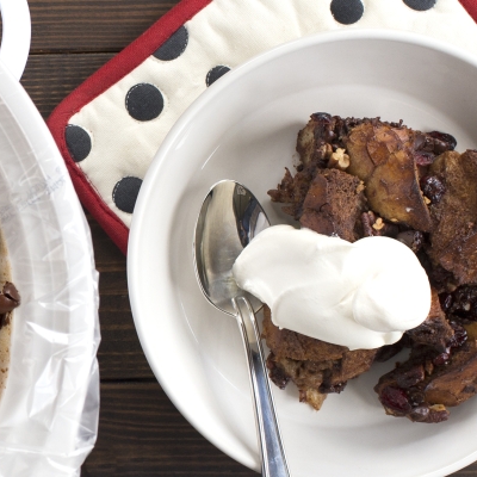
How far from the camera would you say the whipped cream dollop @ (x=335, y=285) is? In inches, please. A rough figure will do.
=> 13 in from the camera.
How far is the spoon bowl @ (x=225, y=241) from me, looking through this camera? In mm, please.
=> Close to 378 mm.
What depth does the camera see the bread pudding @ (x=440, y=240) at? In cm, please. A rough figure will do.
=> Looks like 36 cm.
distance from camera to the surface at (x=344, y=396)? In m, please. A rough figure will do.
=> 0.39 m.
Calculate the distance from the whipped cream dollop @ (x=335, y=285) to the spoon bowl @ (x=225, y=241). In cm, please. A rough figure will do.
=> Approximately 6 cm.
